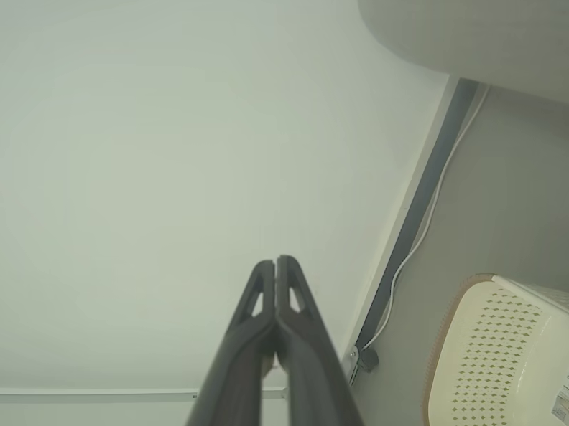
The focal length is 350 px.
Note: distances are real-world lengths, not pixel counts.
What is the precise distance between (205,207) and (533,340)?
0.632 m

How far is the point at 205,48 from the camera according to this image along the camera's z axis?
0.632m

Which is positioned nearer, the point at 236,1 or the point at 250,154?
the point at 236,1

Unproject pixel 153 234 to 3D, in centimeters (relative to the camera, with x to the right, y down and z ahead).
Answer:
(-29.0, 4.7, 76.1)

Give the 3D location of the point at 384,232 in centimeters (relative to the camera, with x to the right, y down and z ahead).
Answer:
(24.4, 4.8, 87.6)

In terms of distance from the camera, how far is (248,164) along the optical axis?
0.738 metres

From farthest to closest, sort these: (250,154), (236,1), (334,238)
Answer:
(334,238) > (250,154) > (236,1)

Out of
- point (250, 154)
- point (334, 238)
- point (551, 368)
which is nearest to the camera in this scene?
point (551, 368)

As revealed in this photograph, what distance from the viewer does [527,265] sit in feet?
1.886

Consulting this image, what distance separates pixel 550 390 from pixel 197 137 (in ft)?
2.361

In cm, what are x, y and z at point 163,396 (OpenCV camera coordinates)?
(-35.2, 53.4, 96.7)

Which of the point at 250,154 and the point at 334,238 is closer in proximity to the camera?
the point at 250,154

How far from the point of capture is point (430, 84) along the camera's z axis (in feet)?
2.442

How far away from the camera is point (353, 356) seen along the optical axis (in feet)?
3.372

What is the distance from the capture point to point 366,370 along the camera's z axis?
102.0cm

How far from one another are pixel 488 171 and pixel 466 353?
1.158 feet

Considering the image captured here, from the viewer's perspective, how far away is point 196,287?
2.756 feet

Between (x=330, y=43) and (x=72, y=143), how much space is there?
51.5 centimetres

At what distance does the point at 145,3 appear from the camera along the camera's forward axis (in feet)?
1.920

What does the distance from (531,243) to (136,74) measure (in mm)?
728

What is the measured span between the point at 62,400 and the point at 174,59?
94.3 cm

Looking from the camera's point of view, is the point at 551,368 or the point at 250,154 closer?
the point at 551,368

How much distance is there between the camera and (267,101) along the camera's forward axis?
27.22 inches
